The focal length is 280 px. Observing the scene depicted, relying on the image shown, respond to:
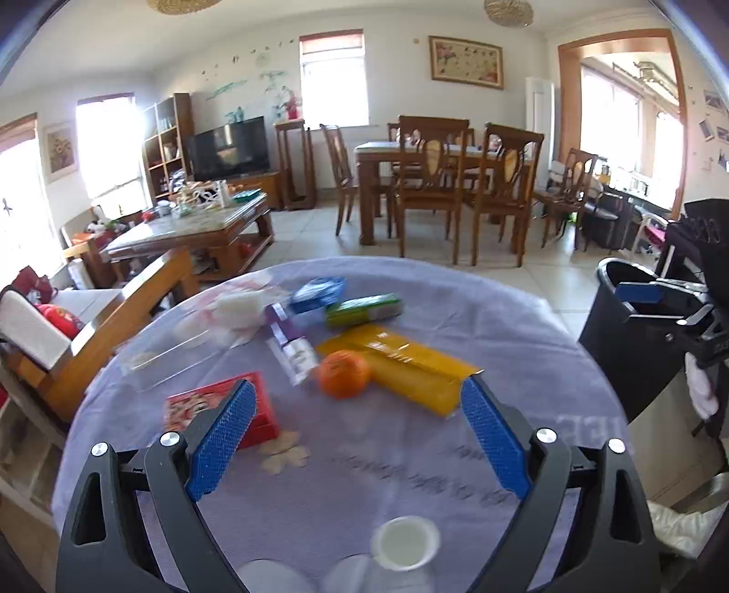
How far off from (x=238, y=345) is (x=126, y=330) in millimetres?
740

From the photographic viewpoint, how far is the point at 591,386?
19.6 cm

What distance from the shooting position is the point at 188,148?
9.520ft

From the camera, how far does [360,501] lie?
0.507 feet

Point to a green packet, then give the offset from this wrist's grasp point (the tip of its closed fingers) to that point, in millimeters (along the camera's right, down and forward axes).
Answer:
[365,308], offset (8, -32, 157)

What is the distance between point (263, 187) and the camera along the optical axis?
9.876 feet

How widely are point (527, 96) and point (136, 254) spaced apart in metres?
4.407

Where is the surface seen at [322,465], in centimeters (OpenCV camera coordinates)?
(-2.5, 11.5, 17.9)

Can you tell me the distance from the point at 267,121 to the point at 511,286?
11.202 ft

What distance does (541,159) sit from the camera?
8.306 ft

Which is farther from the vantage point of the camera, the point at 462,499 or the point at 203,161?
the point at 203,161

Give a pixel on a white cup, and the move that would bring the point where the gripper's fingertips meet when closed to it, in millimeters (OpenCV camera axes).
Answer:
(406, 543), offset (31, 113, -4)

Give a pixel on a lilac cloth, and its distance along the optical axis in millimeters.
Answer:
(456, 310), 307 millimeters

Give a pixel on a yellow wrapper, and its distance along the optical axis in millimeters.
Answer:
[410,370], 217 millimeters

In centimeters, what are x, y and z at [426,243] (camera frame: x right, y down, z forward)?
(55.7, -49.9, 217.8)

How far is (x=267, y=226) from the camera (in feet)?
7.418

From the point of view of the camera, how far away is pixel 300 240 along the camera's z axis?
235.4cm

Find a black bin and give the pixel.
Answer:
(638,329)

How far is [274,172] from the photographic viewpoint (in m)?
2.970

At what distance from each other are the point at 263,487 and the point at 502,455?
0.168 m

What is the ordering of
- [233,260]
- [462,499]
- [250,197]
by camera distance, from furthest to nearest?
[250,197], [233,260], [462,499]

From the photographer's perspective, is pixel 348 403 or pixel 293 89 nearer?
pixel 348 403

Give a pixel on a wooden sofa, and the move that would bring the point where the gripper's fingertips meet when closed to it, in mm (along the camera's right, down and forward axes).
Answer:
[119, 315], offset (-755, -4, 522)
